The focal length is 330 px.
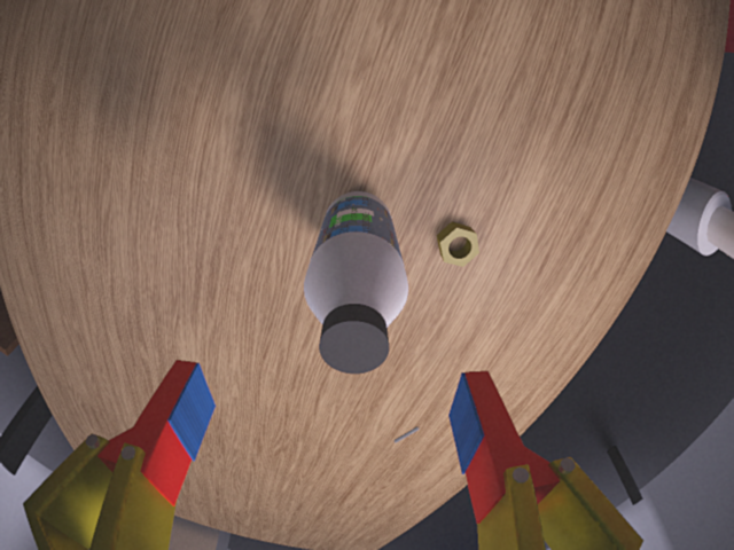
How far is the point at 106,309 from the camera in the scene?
0.32 metres

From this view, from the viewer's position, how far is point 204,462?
18.73 inches

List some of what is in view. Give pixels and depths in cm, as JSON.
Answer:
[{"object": "bottle", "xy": [356, 282], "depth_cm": 15.2}, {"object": "nut", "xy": [462, 252], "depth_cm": 28.1}]

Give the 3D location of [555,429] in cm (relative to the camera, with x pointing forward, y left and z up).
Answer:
(148.8, -105.1, -85.9)

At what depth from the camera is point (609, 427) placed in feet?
5.14

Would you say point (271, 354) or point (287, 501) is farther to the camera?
point (287, 501)

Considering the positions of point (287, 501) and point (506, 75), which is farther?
point (287, 501)

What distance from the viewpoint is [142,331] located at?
332mm

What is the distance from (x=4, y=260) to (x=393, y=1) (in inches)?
23.99

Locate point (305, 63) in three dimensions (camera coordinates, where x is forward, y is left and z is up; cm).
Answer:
(21.2, 4.7, 16.1)

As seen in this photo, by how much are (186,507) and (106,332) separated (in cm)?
61.1

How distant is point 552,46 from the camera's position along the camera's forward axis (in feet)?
0.65

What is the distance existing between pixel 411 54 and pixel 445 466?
1.837 ft

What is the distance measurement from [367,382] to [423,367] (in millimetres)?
67

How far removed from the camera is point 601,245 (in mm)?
286

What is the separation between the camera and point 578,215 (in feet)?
0.89

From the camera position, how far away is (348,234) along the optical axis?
17.7cm

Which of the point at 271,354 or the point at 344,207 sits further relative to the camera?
the point at 271,354
